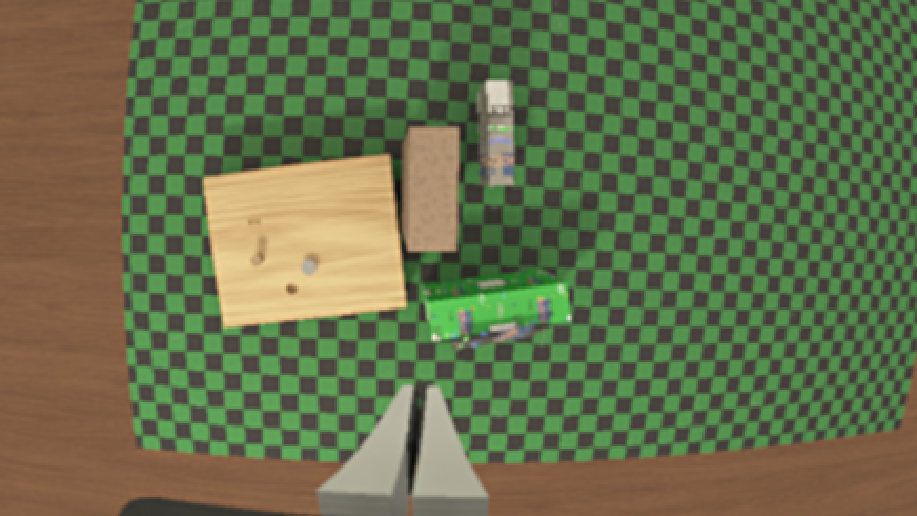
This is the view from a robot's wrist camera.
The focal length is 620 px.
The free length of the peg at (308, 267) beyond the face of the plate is 7 mm.
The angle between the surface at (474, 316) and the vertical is 90°.
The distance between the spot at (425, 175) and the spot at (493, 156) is 143 mm.
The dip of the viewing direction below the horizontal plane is 81°.
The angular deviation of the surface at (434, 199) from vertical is 90°.
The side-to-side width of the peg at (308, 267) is 13 mm.
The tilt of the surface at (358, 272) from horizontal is 0°.
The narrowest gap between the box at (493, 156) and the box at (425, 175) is 39 mm.
